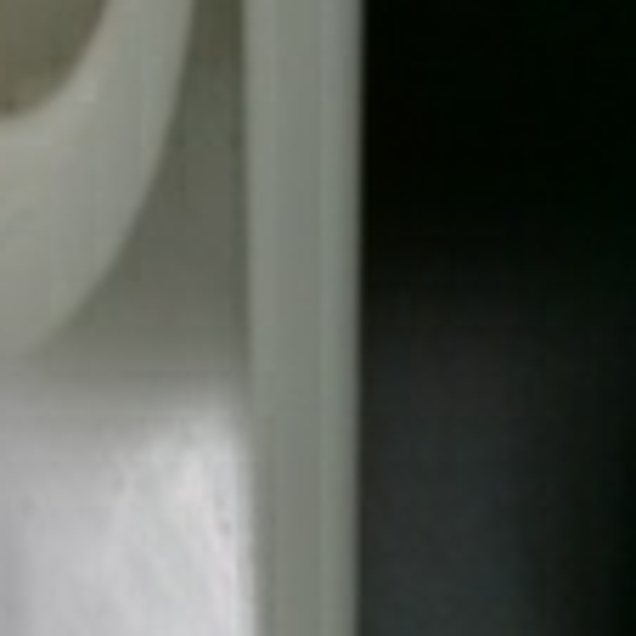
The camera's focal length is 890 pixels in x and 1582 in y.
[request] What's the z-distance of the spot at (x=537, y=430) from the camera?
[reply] About 9.6 centimeters
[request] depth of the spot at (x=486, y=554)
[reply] About 9.9 centimeters
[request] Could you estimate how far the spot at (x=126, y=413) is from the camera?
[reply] About 9.1 centimeters
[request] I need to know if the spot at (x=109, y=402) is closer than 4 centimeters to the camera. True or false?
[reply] False
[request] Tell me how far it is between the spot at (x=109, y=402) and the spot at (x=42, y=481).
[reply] About 0.9 centimeters
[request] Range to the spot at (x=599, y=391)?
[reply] About 9.6 centimeters
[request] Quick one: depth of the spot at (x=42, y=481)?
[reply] About 9.2 centimeters
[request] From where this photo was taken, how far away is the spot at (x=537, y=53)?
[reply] About 8.9 centimeters
